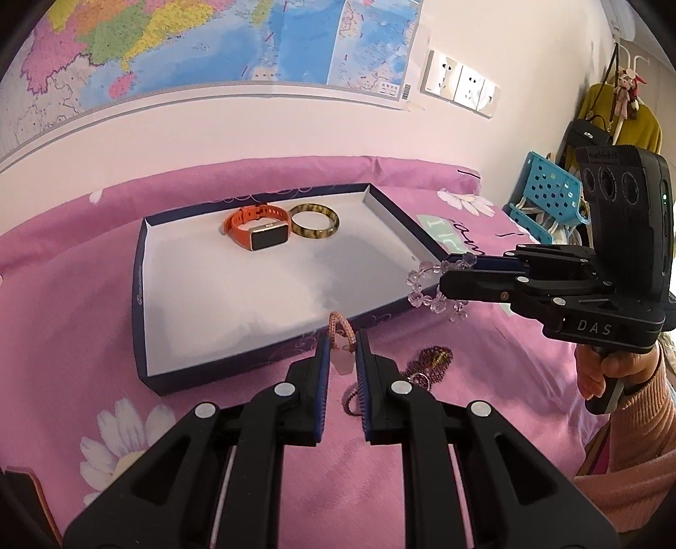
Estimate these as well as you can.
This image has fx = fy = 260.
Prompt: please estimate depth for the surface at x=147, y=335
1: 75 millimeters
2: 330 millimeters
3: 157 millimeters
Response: 3

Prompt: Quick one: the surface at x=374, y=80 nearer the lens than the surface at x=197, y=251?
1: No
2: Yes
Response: 1

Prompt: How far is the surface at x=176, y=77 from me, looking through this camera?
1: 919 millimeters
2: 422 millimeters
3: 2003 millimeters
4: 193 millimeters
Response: 4

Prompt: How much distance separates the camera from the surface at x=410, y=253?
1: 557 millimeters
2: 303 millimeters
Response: 2

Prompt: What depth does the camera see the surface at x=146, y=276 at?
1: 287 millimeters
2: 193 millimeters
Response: 2

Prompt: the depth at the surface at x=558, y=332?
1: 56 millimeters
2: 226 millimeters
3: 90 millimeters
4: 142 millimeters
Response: 3

